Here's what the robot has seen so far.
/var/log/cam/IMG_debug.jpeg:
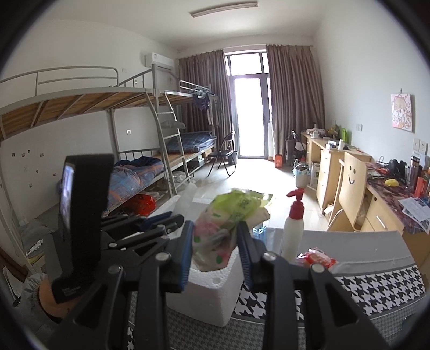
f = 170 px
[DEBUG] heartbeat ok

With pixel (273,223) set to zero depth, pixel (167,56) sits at 4.3 feet.
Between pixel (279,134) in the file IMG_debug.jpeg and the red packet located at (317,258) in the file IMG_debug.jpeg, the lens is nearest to the red packet located at (317,258) in the file IMG_debug.jpeg.
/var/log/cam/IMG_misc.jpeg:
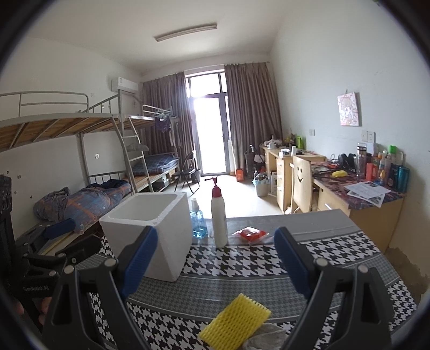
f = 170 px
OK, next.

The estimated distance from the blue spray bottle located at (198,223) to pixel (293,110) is 9.3 feet.
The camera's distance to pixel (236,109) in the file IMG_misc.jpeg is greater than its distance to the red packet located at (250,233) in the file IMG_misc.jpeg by 9.9 feet.
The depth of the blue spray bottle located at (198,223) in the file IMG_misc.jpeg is 1.6 feet.
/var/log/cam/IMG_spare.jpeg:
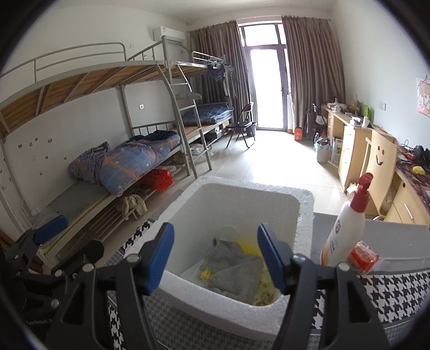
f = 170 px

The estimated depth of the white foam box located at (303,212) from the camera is 0.5 feet.
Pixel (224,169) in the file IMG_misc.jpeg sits 13.4 feet from the camera.
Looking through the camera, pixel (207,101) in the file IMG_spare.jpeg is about 11.7 feet away.
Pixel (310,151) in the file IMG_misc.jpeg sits 6.7 feet from the camera.
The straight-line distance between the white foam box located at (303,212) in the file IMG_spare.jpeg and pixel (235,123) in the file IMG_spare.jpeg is 10.2 feet.
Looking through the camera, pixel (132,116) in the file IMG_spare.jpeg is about 7.2 feet away.
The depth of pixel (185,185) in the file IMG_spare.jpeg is 6.5 feet.
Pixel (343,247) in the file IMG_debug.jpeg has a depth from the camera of 1.0 feet.
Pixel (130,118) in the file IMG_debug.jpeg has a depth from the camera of 8.1 feet.
